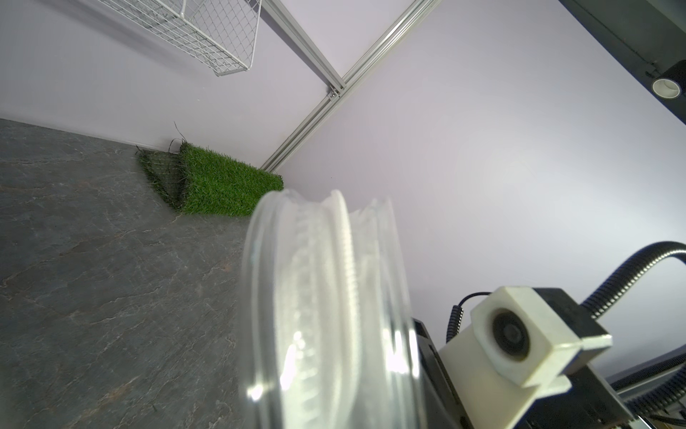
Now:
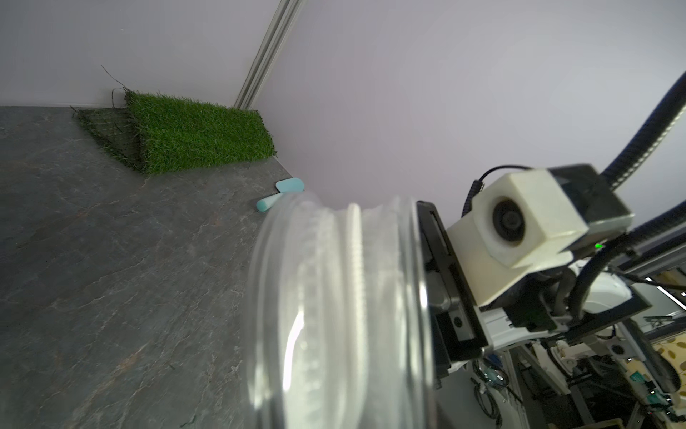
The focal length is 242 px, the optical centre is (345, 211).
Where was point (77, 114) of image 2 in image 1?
[140, 152]
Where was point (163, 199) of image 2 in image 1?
[187, 236]
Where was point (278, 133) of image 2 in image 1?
hidden
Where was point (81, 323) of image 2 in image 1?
[89, 339]
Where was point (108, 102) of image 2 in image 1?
[166, 147]
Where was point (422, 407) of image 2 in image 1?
moved
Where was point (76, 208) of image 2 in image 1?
[116, 230]
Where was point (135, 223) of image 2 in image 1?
[158, 253]
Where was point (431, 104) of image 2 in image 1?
[431, 202]
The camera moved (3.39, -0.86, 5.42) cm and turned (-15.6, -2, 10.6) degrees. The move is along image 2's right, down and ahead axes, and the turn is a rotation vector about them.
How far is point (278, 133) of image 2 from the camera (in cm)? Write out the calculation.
In image 1: hidden, so can't triangulate
Estimated depth ≈ 78.6 cm
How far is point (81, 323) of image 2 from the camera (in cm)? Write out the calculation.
In image 1: (89, 339)
Lens distortion: small, but non-square pixels can throw off triangulation
Estimated depth ≈ 28.1 cm
